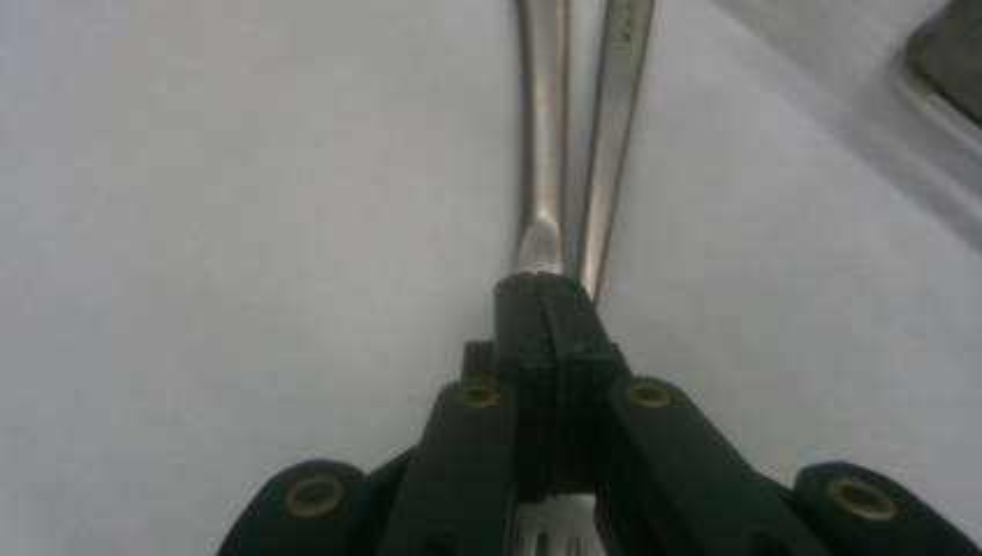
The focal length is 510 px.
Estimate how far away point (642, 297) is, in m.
0.120
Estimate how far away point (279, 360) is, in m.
0.116
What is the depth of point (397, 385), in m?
0.115
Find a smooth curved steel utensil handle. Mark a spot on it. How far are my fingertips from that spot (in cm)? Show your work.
Where the fingertips would meet: at (530, 307), depth ≈ 11.2 cm
Smooth curved steel utensil handle: at (536, 253), depth ≈ 12.1 cm
Forward = object depth − fingertip depth = 12.1 − 11.2 = 0.9 cm
Right of the fingertips ≈ 0.2 cm
Down from the fingertips ≈ -1.2 cm
Total distance = √(forward² + right² + down²) = √(0.9² + 0.2² + (-1.2)²) = 1.5 cm
